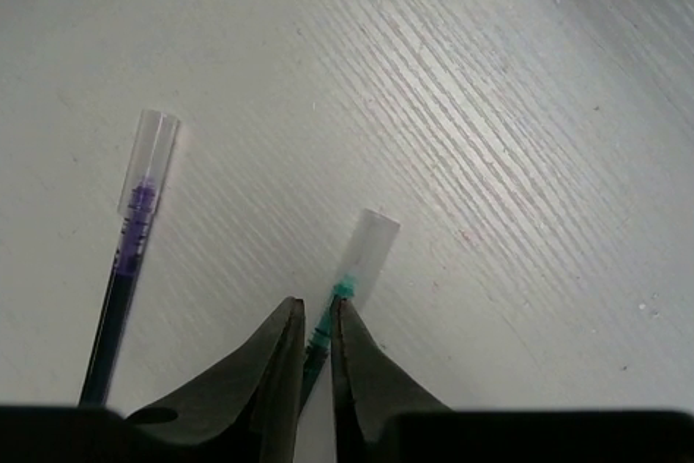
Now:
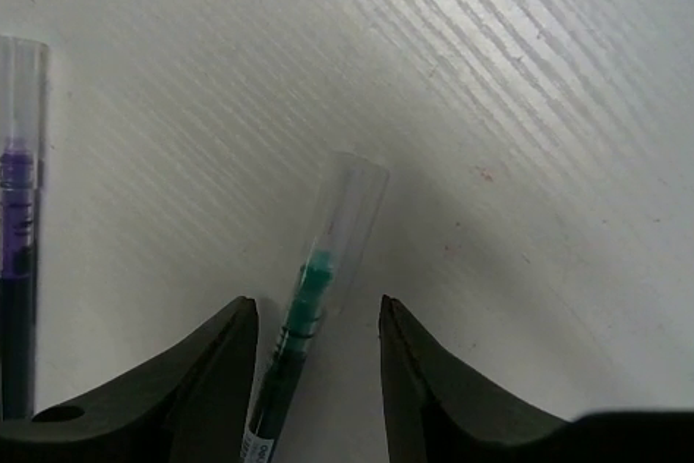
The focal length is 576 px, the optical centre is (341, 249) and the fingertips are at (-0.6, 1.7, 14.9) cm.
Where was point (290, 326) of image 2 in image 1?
[320, 328]
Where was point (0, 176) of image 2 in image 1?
[133, 201]
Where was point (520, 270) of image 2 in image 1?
[484, 304]
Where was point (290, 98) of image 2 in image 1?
[339, 173]
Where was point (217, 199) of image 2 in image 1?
[280, 236]
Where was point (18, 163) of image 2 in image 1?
[146, 194]
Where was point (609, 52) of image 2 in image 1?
[548, 165]
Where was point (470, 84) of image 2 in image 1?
[459, 175]
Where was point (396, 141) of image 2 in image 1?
[406, 207]
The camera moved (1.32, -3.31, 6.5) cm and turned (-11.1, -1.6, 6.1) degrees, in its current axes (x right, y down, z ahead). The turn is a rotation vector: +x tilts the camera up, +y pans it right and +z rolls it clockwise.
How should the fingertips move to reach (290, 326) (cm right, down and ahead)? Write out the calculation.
In image 1: (320, 328)
Lens distortion: small
With the camera's turn undone = (320, 328) rotated by (11.1, 1.6, -6.1) degrees = (339, 217)
Disparity in y = 217 - 326 = -109 px
Pixels from centre = 217 - 249 = -32 px
Depth = (focal length * move down - pixels from centre * move ahead) / disparity = (576 * (-3.31) - (-32) * 6.5) / (-109) = (-1906.56 - (-208)) / (-109) = -1698.56 / (-109) = 15.6 cm
Right of the camera = (x - centre x) * depth / focal length = (290 - 341) * 15.6 / 576 = -1.4 cm
Down from the camera = (y - centre y) * depth / focal length = (326 - 249) * 15.6 / 576 = 2.1 cm
From the fingertips = (right, down, depth) - fingertips = (-1.4, 2.1, 15.6) - (-0.6, 1.7, 14.9) = (-0.8, 0.4, 0.7) cm
Would closing now pinch that exact spot? yes
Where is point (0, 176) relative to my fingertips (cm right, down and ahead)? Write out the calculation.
In image 1: (133, 201)
Lens distortion: small
With the camera's turn undone = (133, 201) rotated by (11.1, 1.6, -6.1) degrees = (135, 109)
Disparity in x = 135 - 0 = 135 px
Pixels from centre = 135 - 341 = -206 px
Depth = (focal length * move right - pixels from centre * move ahead) / disparity = (576 * 1.32 - (-206) * 6.5) / 135 = (760.32 - (-1339)) / 135 = 2099.32 / 135 = 15.6 cm
Right of the camera ≈ -9.4 cm
Down from the camera ≈ -2.0 cm
From the fingertips = (right, down, depth) - fingertips = (-9.4, -2.0, 15.6) - (-0.6, 1.7, 14.9) = (-8.8, -3.7, 0.7) cm
Would closing now pinch that exact spot? no
